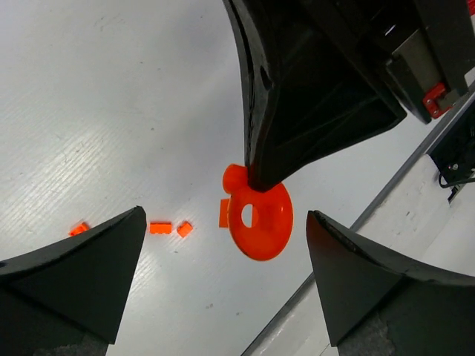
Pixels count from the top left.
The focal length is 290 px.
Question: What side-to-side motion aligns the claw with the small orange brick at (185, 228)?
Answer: Left: 5.4 cm

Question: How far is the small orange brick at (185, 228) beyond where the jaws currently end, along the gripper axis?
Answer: About 8.8 cm

